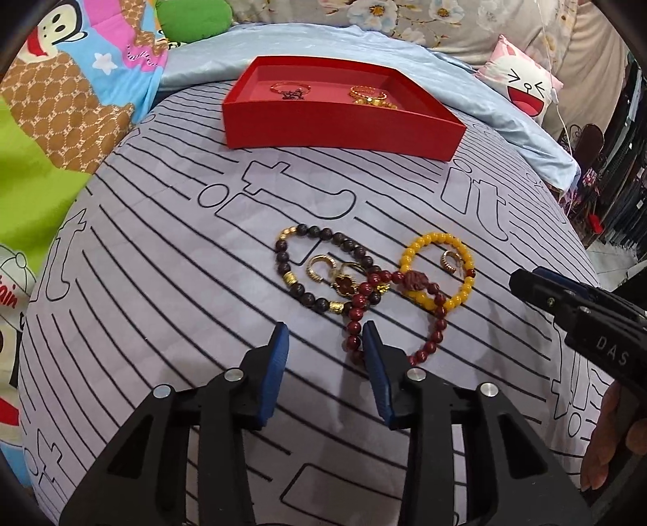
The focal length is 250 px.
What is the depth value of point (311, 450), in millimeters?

That's 95 mm.

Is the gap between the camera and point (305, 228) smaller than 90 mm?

No

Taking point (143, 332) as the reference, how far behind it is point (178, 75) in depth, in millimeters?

by 171 mm

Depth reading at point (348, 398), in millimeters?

Its depth is about 111 mm.

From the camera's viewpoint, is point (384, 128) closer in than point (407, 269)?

No

